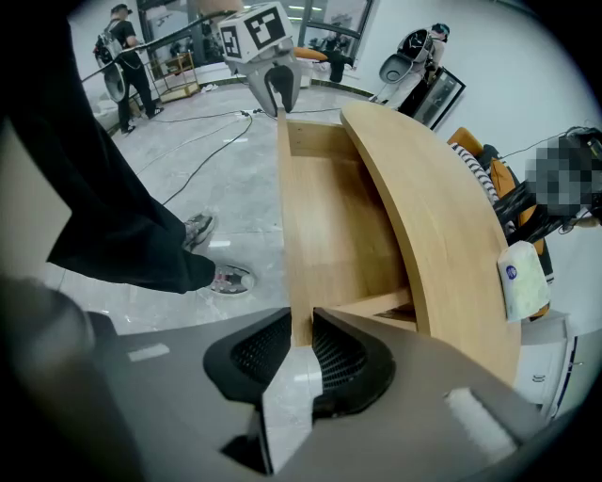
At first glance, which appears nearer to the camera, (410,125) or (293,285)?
(293,285)

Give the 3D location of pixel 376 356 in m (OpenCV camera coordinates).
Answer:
(0.032, 0.051, 0.047)

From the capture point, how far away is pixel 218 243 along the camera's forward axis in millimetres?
539

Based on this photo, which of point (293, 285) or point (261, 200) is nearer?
point (293, 285)

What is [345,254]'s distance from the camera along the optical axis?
0.194 metres

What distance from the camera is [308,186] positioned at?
23.8 centimetres

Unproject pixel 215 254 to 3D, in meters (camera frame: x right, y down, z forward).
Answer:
(-0.347, 0.067, 0.520)

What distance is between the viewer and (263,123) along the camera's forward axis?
904mm

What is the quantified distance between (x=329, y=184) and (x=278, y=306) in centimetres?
43.5

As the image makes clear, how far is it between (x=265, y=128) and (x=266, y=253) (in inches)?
36.84

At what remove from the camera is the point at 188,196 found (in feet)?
1.991

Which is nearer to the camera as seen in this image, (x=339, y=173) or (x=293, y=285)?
(x=293, y=285)

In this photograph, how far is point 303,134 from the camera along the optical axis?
0.245m

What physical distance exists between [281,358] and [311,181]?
0.251 metres

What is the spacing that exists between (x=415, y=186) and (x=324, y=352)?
20.8cm

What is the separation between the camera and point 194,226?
479mm

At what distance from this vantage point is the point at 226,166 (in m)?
0.701

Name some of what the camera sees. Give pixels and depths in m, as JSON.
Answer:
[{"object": "rounded tabletop", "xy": [424, 206], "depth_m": 0.139}, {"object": "drawer", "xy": [324, 227], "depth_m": 0.209}]
